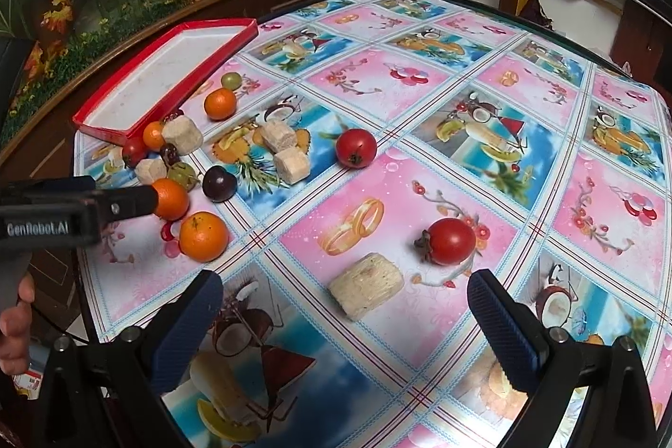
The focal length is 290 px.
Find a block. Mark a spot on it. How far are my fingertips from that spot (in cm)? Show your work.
Where the fingertips would meet: at (346, 270), depth ≈ 12.9 cm
Block: at (365, 291), depth ≈ 14.0 cm
Forward = object depth - fingertip depth = 14.0 - 12.9 = 1.1 cm
Right of the fingertips ≈ 1.0 cm
Down from the fingertips ≈ 1.4 cm
Total distance = sqrt(forward^2 + right^2 + down^2) = sqrt(1.1^2 + 1.0^2 + 1.4^2) = 2.0 cm
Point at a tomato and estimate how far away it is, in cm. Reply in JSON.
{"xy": [450, 241], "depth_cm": 15.5}
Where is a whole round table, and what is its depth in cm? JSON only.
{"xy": [442, 78], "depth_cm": 30.1}
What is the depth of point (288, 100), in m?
0.293
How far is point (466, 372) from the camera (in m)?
0.127
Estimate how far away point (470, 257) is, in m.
0.172
